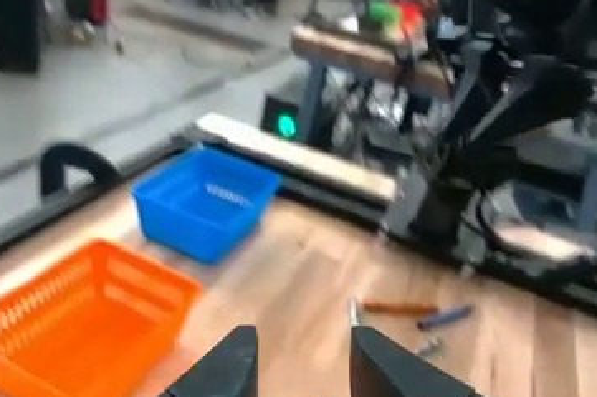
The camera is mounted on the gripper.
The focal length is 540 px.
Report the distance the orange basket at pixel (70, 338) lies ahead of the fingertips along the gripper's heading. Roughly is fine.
The orange basket at pixel (70, 338): 30 cm.
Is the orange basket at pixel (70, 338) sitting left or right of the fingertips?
The orange basket at pixel (70, 338)? left.
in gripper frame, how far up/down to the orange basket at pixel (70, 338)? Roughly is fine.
Go 16 cm down.
